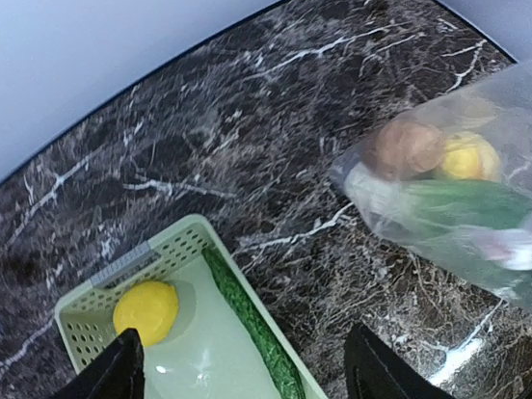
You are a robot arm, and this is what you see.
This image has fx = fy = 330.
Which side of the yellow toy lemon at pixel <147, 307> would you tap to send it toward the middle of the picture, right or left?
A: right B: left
B
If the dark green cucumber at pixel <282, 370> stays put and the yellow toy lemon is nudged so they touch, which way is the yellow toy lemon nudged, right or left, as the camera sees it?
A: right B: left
A
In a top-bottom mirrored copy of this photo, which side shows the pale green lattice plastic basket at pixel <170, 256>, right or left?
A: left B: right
A
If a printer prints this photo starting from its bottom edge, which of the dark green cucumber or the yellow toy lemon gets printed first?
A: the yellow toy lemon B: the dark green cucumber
B
